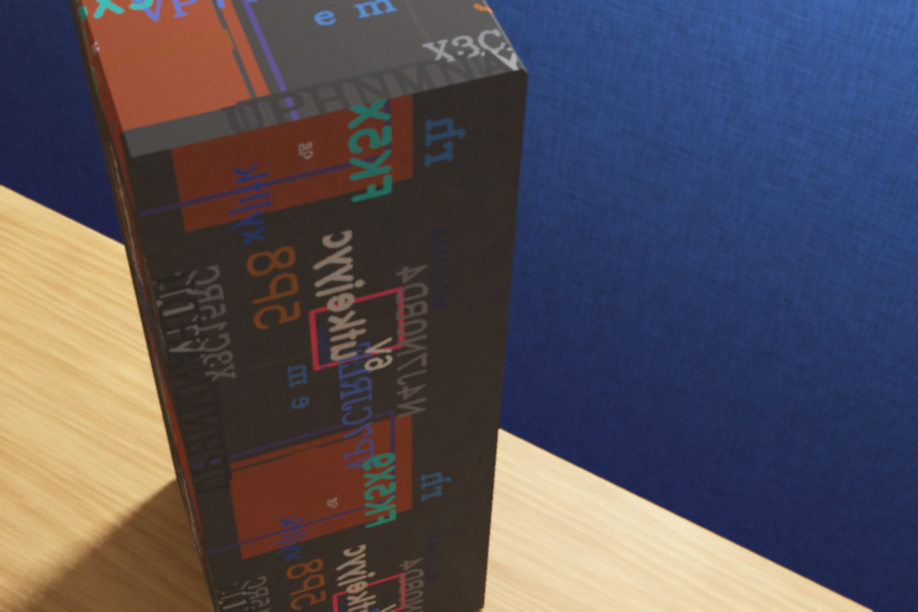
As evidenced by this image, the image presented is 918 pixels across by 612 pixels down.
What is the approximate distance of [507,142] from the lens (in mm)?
270

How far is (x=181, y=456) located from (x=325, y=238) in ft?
0.333

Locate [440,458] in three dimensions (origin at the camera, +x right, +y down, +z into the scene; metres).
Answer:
(-0.004, 0.036, 0.343)

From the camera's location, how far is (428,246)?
28.4 centimetres

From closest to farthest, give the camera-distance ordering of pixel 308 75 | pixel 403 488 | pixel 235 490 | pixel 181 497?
pixel 308 75, pixel 235 490, pixel 403 488, pixel 181 497

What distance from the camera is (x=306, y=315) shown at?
28.6 cm

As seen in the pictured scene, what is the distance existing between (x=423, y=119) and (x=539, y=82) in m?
0.578

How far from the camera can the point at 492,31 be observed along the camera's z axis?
10.41 inches

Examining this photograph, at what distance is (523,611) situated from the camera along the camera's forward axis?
1.346ft

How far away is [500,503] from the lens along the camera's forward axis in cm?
43.3

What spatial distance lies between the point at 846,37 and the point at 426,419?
0.445 m

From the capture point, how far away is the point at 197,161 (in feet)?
0.807

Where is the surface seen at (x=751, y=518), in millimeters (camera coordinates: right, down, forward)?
(202, 147, 1005)

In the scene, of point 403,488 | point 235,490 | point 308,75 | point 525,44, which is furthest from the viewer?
point 525,44

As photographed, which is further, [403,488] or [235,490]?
[403,488]

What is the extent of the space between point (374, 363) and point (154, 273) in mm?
60

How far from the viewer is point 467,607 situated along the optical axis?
1.331 ft

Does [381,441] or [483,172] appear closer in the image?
[483,172]

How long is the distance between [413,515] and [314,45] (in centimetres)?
13.9

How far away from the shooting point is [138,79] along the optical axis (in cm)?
25.3

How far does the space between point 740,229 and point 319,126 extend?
60.1 centimetres

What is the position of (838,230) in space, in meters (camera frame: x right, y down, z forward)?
(0.204, -0.040, 0.784)

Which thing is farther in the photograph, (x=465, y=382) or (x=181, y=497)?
(x=181, y=497)
